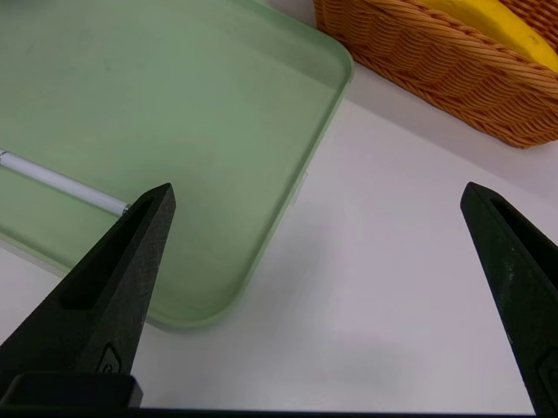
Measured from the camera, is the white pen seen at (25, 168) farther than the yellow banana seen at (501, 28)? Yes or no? No
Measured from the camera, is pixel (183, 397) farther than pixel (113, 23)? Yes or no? No
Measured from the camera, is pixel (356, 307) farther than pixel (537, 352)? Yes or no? Yes
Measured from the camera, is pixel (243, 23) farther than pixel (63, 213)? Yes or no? Yes
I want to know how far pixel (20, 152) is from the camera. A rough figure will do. 10 in
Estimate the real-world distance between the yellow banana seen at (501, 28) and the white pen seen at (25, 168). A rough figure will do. 15 in
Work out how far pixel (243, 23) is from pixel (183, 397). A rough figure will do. 11 in
